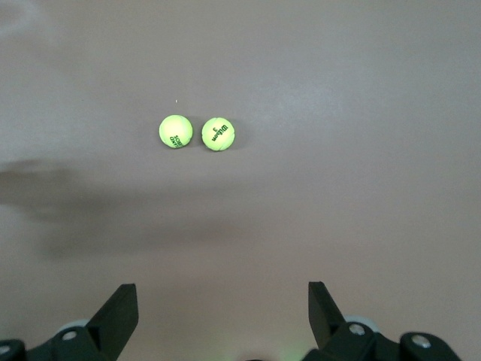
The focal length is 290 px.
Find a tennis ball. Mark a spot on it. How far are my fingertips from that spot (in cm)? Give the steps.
Where the fingertips would meet: at (223, 287), depth ≈ 16.4 cm
Tennis ball: at (176, 127), depth ≈ 58.0 cm
Ahead = object depth - fingertip depth = 58.0 - 16.4 = 41.6 cm
Right of the fingertips ≈ -12.1 cm
Down from the fingertips ≈ -16.8 cm
Straight-line distance = sqrt(ahead^2 + right^2 + down^2) = sqrt(41.6^2 + (-12.1)^2 + (-16.8)^2) = 46.5 cm
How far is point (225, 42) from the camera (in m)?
0.610
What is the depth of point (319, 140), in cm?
63.5
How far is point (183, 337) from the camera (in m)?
0.721
